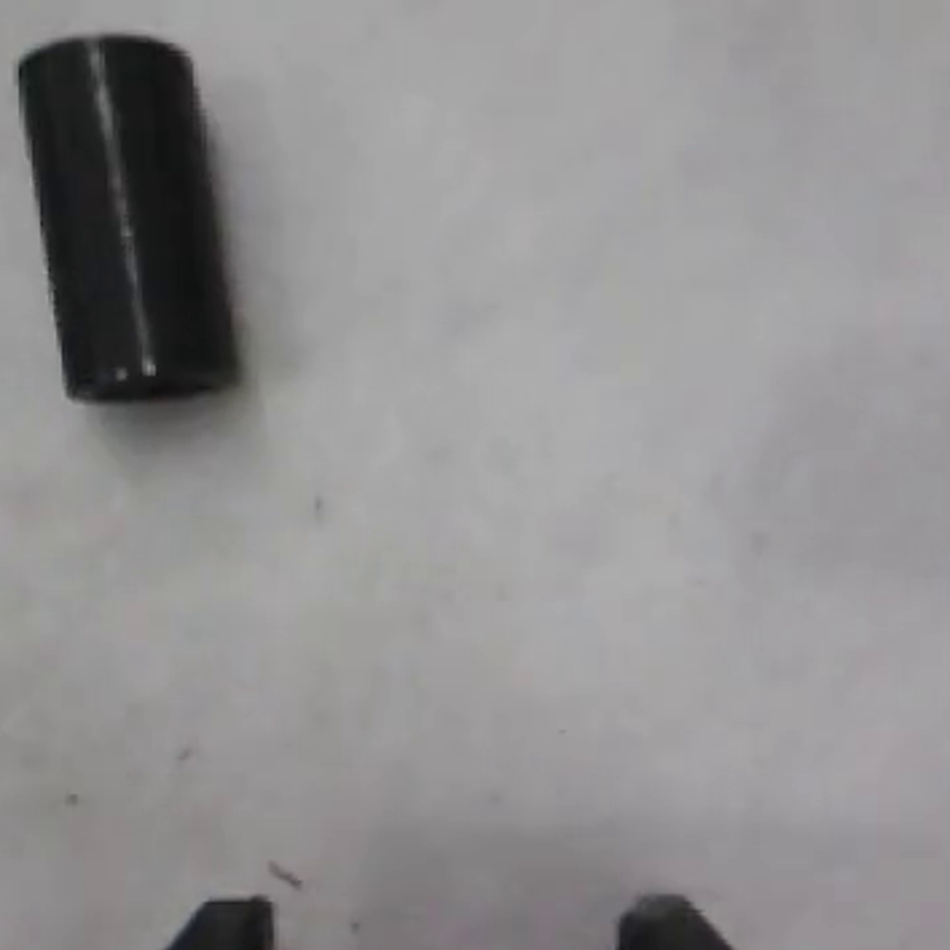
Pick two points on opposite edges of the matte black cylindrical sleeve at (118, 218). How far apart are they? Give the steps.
Actual size ≈ 1.6 cm
Edges: (44, 230), (217, 204)
Size in pixels = √((217 − 44)² + (230 − 204)²) = 175 px
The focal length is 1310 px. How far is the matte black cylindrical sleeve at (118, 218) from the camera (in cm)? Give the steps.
Distance = focal length × actual size ÷ size in pixels = 1310 × 1.6 ÷ 175 = 12.0 cm
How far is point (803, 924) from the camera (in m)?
0.140
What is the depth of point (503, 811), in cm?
13.8
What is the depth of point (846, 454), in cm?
13.5
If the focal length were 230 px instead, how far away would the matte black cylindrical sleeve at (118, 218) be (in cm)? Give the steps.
Distance = focal length × actual size ÷ size in pixels = 230 × 1.6 ÷ 175 = 2.1 cm
